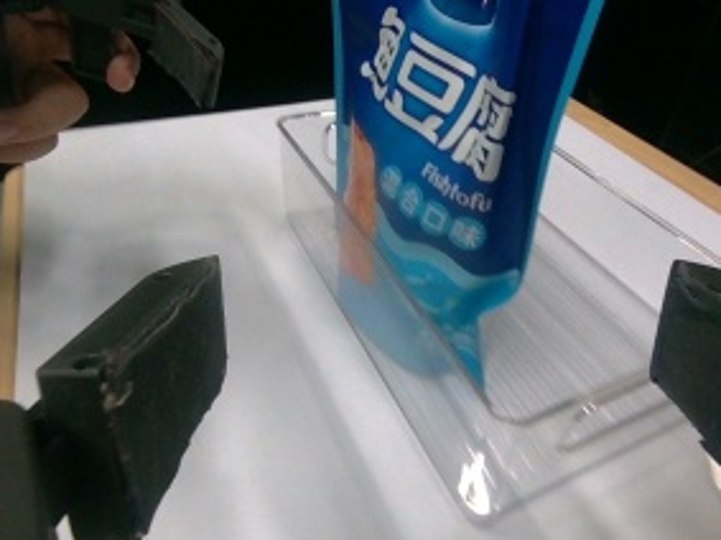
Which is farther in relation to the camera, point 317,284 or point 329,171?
point 329,171

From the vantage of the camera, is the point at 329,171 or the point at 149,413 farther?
the point at 329,171

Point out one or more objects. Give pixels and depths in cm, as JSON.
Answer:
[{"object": "pouch", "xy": [457, 126], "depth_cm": 21.9}]

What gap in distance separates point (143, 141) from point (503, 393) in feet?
1.221

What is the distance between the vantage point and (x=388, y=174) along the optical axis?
251 mm

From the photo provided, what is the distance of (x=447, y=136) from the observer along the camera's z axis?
8.78 inches

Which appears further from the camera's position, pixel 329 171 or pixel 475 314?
pixel 329 171

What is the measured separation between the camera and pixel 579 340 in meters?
0.325

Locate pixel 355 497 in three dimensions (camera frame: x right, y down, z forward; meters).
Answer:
(-0.002, 0.101, 0.247)

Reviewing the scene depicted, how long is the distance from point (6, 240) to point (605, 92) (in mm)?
1644

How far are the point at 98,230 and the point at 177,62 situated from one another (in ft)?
0.676

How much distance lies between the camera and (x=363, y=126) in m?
0.271

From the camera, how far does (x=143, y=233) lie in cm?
39.0

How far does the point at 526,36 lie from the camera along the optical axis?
185 mm

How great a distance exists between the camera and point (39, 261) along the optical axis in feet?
1.195

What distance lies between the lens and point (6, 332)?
1.051ft

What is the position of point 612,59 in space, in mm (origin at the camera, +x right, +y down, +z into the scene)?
(727, -606, 1552)

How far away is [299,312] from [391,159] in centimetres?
12.5
